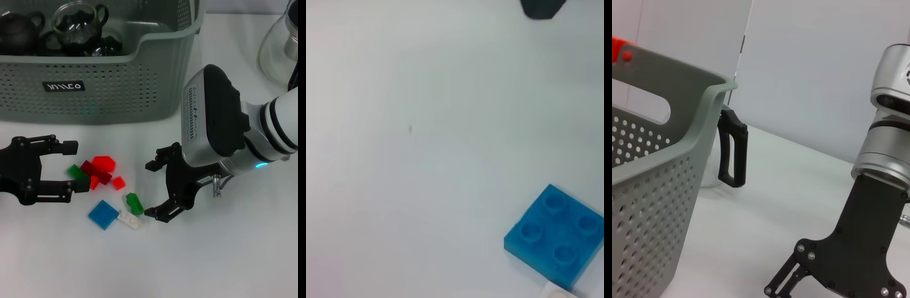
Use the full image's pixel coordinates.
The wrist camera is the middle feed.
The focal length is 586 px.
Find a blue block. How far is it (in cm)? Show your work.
Position in the image: (557, 234)
Edge pixels: (525, 211), (591, 259)
Size in pixels = √((591 − 525)² + (259 − 211)²) = 82 px
Real size ≈ 3.2 cm
Depth = focal length × real size ÷ size in pixels = 586 × 3.2 ÷ 82 = 22.9 cm
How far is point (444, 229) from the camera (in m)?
0.240
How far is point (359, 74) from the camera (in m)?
0.290
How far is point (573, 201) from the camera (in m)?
0.239
